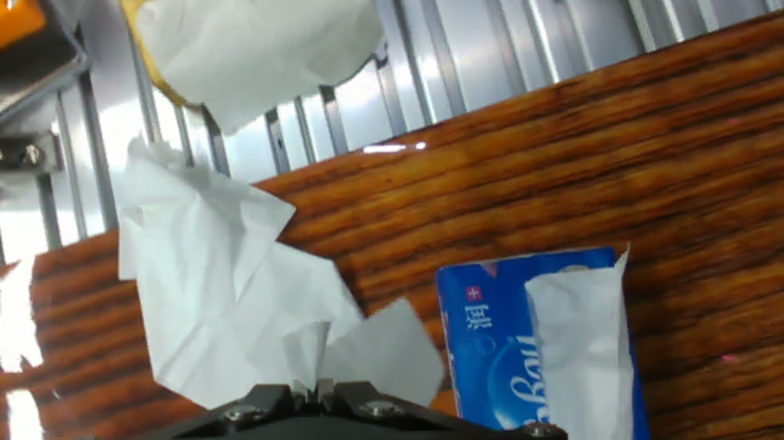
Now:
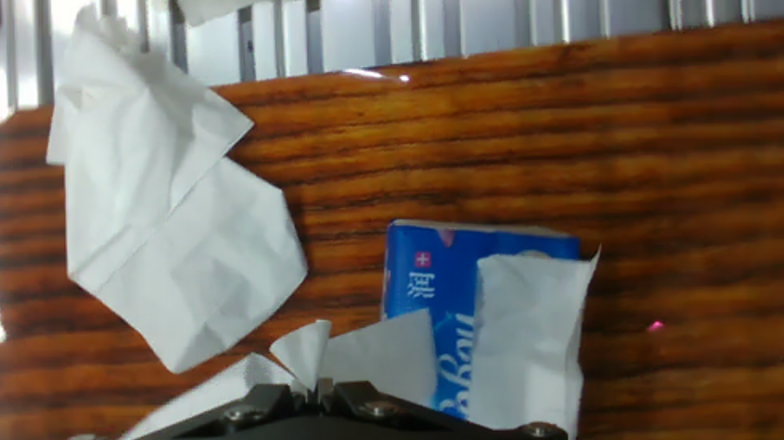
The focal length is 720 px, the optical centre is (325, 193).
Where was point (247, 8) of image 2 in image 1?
[272, 111]
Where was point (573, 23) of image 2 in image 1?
[559, 67]
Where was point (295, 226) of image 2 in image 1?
[350, 292]
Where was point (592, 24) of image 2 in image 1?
[577, 66]
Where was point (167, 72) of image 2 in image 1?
[212, 179]
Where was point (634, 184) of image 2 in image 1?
[651, 193]
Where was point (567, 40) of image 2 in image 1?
[556, 81]
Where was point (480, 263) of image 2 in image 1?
[527, 285]
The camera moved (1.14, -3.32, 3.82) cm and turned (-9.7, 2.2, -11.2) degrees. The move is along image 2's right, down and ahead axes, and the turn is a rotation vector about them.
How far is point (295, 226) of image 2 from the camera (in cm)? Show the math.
Same point in image 1: (350, 292)
Lens distortion: small
Corrected for the turn = (350, 292) rotated by (9.7, -2.2, 11.2) degrees = (315, 170)
Shift in y = 170 - 226 = -56 px
Pixels from centre = 170 - 193 = -23 px
Depth = (focal length · move down - pixels from centre · move ahead) / shift = (720 · (-3.32) - (-23) · 3.82) / (-56) = (-2390.4 - (-87.86)) / (-56) = -2302.54 / (-56) = 41.1 cm
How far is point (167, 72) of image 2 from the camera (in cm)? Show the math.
Same point in image 1: (212, 179)
Lens distortion: small
Corrected for the turn = (212, 179) rotated by (9.7, -2.2, 11.2) degrees = (198, 30)
Shift in y = 30 - 72 = -42 px
Pixels from centre = 30 - 193 = -163 px
Depth = (focal length · move down - pixels from centre · move ahead) / shift = (720 · (-3.32) - (-163) · 3.82) / (-42) = (-2390.4 - (-622.66)) / (-42) = -1767.74 / (-42) = 42.1 cm
